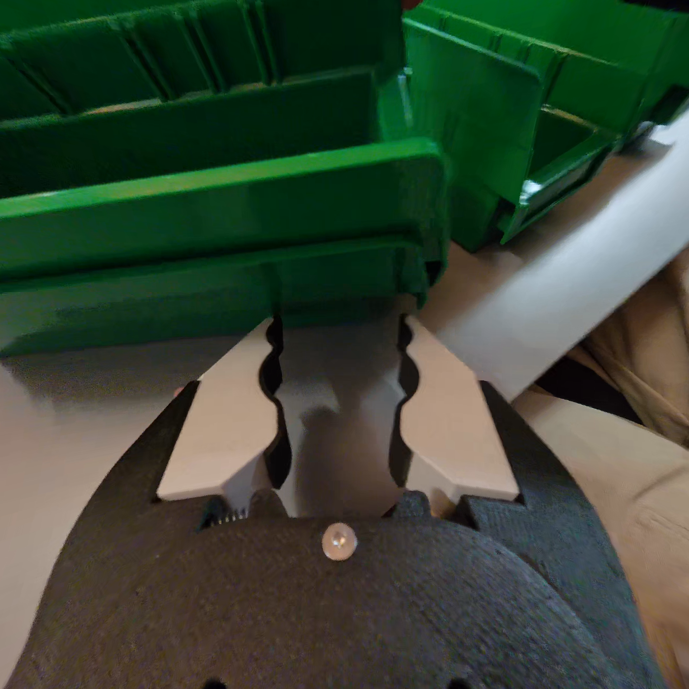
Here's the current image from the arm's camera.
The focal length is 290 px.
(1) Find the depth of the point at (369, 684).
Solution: 3.7 centimetres
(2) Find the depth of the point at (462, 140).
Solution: 15.6 centimetres
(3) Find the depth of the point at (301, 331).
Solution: 18.8 centimetres
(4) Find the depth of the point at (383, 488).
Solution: 14.3 centimetres
